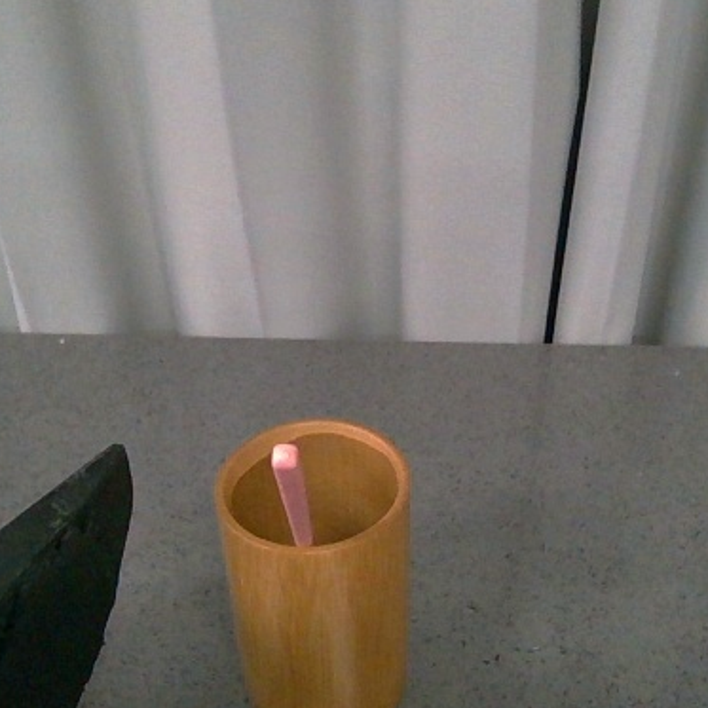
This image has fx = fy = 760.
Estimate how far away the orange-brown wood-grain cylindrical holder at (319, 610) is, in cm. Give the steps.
Actual size ≈ 7.4 cm
Edge pixels: (228, 581), (407, 581)
Size in pixels = 407 - 228 = 179 px
Depth = focal length · actual size / size in pixels = 760 · 7.4 / 179 = 31.4 cm
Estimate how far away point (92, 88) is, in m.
0.576
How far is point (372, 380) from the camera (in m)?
0.593
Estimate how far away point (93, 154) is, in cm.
59.7
